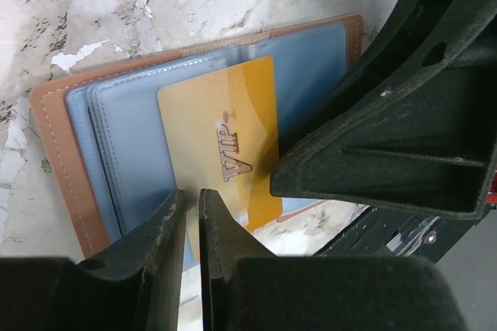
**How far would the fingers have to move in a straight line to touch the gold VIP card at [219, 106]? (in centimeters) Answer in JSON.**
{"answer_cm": 4.0}

